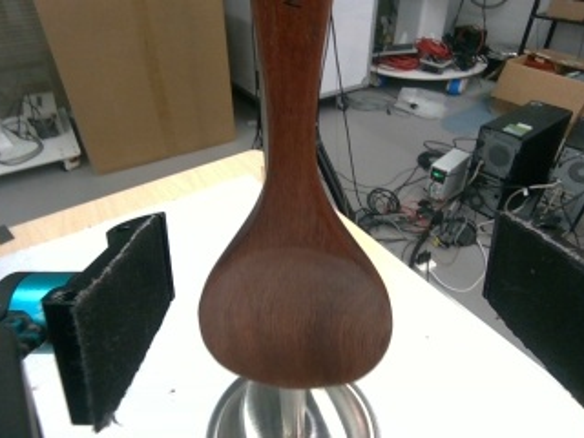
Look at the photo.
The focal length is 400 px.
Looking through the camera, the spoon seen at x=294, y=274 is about 13.4 centimetres away.
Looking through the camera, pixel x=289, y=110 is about 9.5 centimetres away.
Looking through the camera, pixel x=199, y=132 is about 205.3 centimetres away.
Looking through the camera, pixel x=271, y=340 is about 15.6 centimetres away.
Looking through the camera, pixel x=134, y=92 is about 178.3 centimetres away.
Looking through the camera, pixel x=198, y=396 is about 36.6 centimetres away.
